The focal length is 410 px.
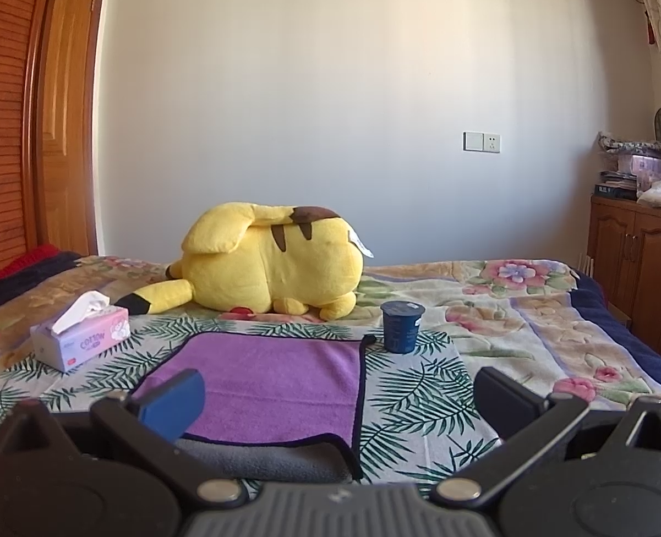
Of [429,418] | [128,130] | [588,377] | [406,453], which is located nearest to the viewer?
[406,453]

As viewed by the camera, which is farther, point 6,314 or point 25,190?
point 25,190

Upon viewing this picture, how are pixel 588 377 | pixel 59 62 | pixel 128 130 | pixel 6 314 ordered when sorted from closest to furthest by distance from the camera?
1. pixel 588 377
2. pixel 6 314
3. pixel 59 62
4. pixel 128 130

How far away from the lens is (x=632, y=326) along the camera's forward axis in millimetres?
1254

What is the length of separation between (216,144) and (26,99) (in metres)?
1.01

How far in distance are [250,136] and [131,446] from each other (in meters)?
1.80

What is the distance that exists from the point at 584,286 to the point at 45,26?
1617 millimetres

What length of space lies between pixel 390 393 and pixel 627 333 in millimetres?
571

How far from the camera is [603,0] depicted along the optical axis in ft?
4.45

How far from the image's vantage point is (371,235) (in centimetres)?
177.7

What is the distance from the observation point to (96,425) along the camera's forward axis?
75mm

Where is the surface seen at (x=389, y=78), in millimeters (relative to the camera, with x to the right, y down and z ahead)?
(252, -820, 1613)

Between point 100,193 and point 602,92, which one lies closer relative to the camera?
point 602,92

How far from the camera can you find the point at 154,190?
1829 millimetres

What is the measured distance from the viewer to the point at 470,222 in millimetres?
1713

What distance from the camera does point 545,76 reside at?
1519 mm

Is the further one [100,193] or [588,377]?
[100,193]

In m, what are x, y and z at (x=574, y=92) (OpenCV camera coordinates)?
(1.123, -0.824, 1.514)

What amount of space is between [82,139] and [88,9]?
0.71 meters

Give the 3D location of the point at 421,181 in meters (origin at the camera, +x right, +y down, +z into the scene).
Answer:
(0.391, -0.374, 1.700)

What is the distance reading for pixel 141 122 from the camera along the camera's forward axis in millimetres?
1754

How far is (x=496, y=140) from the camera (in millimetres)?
1620

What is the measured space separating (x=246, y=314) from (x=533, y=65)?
1.65 meters
